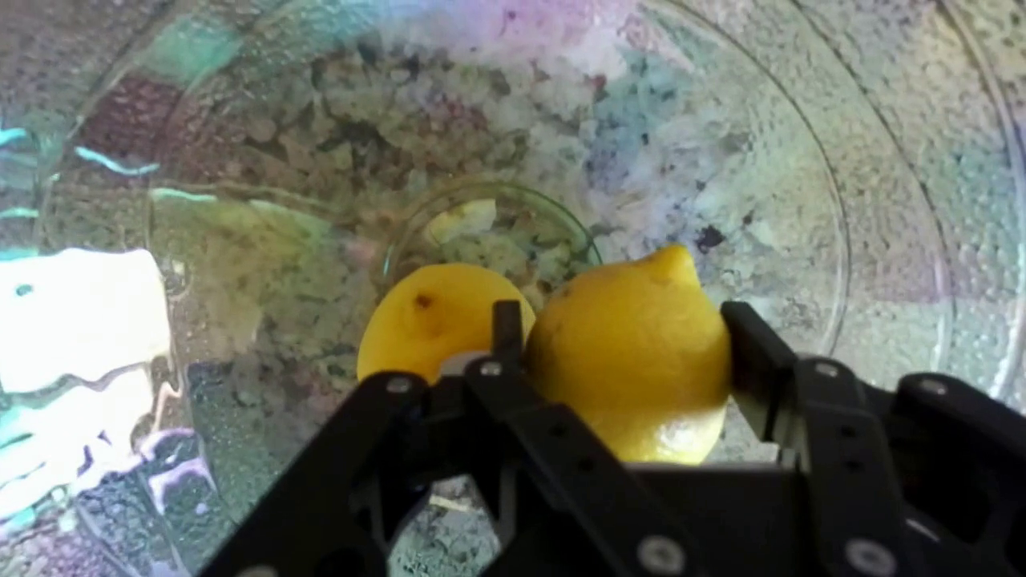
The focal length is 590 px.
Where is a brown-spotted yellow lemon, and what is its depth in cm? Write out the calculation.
Pixel: (429, 320)
Edge pixels: (356, 365), (511, 283)
Size in the image = √((511 - 356)² + (365 - 283)²) = 175 px
True size ≈ 5.4 cm
Distance from the camera = focal length × true size / size in the image = 590 × 5.4 / 175 = 18.2 cm
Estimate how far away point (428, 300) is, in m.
0.176
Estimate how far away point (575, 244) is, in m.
0.228
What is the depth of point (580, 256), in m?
0.229
